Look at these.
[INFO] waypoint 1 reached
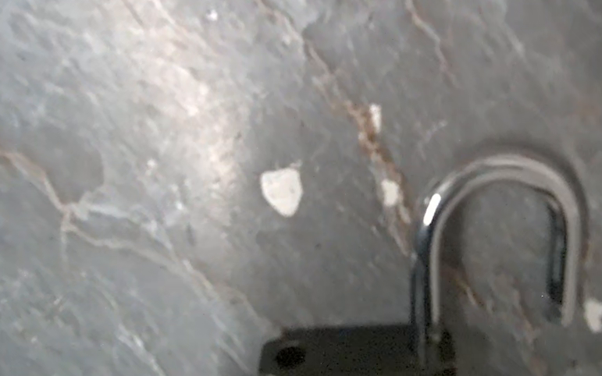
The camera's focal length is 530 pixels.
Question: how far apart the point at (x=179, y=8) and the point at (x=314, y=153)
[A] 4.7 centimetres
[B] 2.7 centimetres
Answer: B

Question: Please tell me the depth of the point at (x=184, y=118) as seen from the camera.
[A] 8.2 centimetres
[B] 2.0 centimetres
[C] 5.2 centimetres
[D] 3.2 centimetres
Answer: A

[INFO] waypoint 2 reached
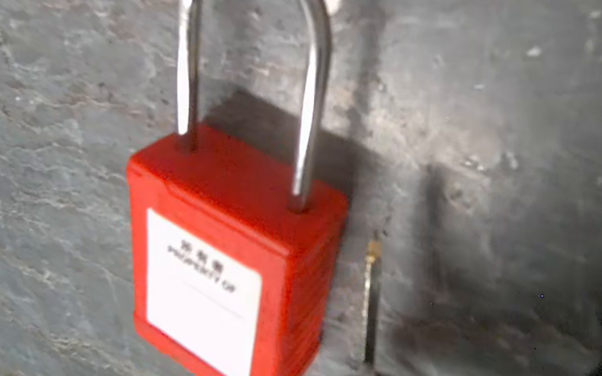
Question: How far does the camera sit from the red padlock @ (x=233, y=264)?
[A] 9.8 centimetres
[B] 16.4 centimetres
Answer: A

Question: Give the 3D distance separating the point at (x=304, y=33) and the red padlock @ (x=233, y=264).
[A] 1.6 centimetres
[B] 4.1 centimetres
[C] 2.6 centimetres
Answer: B

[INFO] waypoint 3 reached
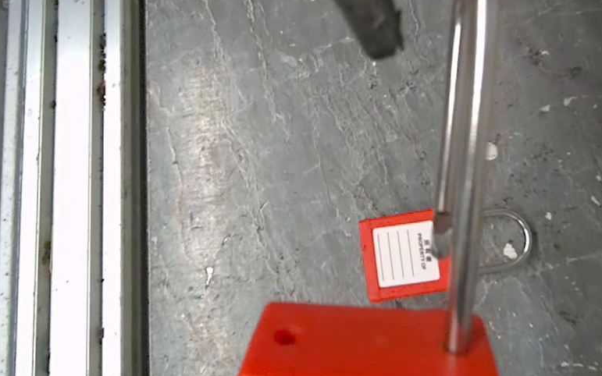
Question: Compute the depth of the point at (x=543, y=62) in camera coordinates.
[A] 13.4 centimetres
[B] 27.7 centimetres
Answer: B

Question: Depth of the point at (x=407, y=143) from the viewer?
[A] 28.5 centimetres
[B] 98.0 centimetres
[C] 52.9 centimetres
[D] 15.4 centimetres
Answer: A

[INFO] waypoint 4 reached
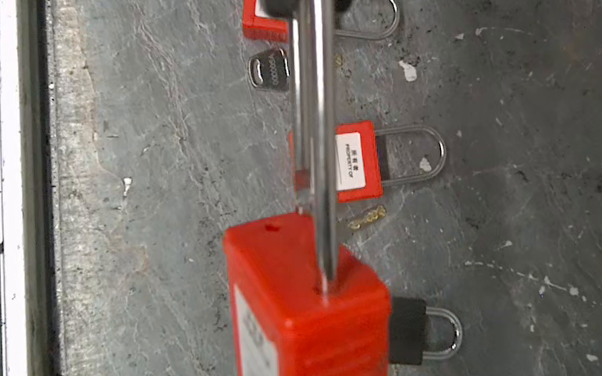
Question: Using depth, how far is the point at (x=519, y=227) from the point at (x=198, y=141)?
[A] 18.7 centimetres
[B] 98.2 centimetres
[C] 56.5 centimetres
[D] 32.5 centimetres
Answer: A

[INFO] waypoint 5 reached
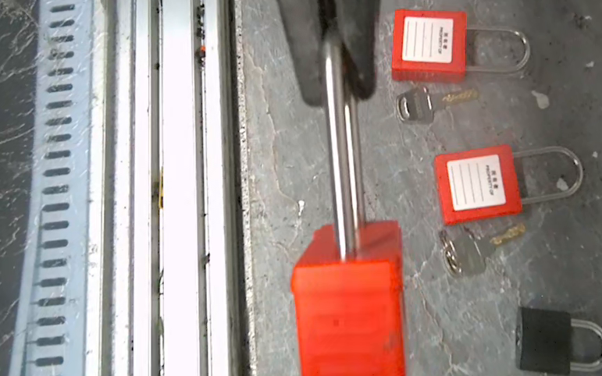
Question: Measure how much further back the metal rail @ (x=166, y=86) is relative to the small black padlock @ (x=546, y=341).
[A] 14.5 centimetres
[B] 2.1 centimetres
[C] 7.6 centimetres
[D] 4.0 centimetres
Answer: C

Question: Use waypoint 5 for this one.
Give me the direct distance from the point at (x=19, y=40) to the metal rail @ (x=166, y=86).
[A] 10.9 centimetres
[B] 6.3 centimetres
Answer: A

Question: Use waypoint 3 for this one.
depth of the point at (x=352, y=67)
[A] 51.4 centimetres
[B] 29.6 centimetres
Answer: B

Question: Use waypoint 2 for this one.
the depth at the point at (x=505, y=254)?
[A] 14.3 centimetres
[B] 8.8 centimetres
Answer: B

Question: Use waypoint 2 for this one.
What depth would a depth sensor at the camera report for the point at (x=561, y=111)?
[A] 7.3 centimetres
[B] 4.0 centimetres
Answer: A

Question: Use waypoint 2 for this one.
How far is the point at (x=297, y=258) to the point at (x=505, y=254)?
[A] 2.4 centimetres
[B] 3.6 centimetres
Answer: B

